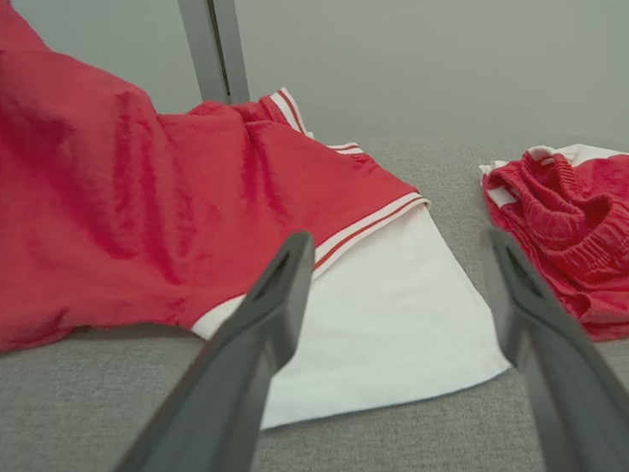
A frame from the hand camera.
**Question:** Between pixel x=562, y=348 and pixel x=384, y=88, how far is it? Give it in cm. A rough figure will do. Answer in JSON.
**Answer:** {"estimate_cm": 65}

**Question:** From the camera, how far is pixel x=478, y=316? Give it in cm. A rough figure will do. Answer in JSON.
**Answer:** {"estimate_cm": 21}

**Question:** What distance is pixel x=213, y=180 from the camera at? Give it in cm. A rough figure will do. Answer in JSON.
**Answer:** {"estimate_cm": 30}

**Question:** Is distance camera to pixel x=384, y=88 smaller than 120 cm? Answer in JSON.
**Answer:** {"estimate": true}

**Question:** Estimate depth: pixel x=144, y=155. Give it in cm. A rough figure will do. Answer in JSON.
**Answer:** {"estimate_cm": 29}

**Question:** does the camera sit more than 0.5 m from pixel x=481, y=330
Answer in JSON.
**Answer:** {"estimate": false}

